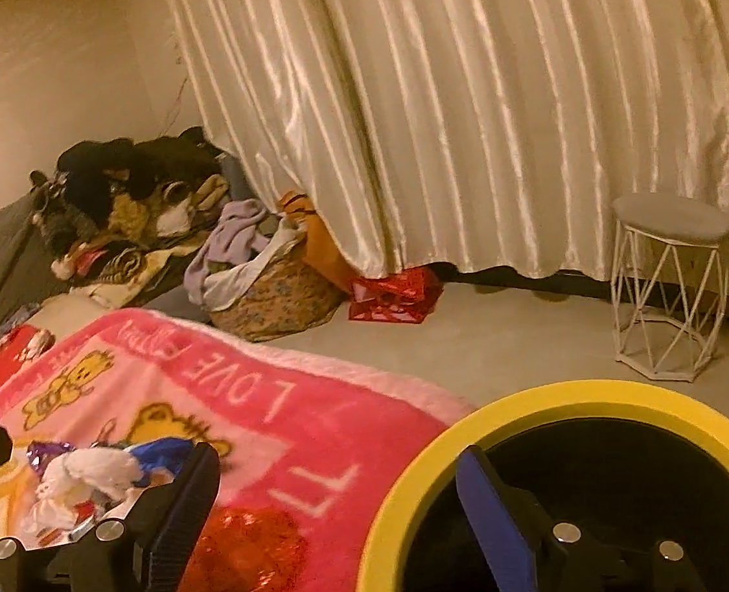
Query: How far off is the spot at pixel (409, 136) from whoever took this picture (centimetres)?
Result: 132.4
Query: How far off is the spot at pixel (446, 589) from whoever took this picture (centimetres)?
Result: 17.2
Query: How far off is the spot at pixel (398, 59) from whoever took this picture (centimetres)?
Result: 118.0
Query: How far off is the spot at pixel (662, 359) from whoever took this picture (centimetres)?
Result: 85.5
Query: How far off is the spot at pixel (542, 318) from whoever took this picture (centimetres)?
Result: 125.7
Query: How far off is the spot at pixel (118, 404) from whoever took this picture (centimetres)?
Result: 40.9
